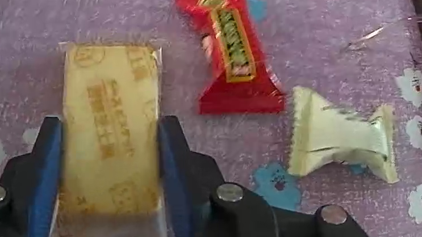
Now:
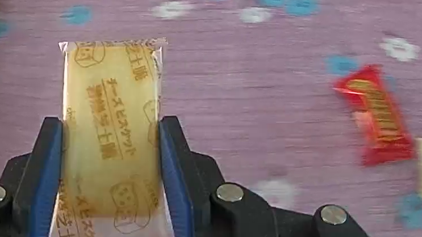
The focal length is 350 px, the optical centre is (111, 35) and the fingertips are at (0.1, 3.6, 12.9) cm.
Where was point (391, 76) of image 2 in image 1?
out of view
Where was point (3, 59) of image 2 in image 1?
out of view
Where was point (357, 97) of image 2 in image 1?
[203, 17]
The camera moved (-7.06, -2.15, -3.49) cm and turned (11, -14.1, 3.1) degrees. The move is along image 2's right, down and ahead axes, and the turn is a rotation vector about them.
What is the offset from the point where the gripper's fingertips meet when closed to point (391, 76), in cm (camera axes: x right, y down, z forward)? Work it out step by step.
Same point in image 1: out of view, so can't triangulate
Depth: about 17.6 cm
Right of the camera: about 18.6 cm
Down from the camera: about 2.7 cm
From the fingertips = (right, down, depth) - fingertips = (18.6, 2.7, 17.6) - (0.1, 3.6, 12.9) = (18.5, -0.9, 4.7) cm
Between the fingers? no
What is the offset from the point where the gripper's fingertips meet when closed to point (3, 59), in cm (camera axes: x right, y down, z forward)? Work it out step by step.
Same point in image 1: out of view, so can't triangulate
Depth: about 30.3 cm
Right of the camera: about -9.7 cm
Down from the camera: about 2.1 cm
From the fingertips = (right, down, depth) - fingertips = (-9.7, 2.1, 30.3) - (0.1, 3.6, 12.9) = (-9.8, -1.5, 17.4) cm
Between the fingers? no
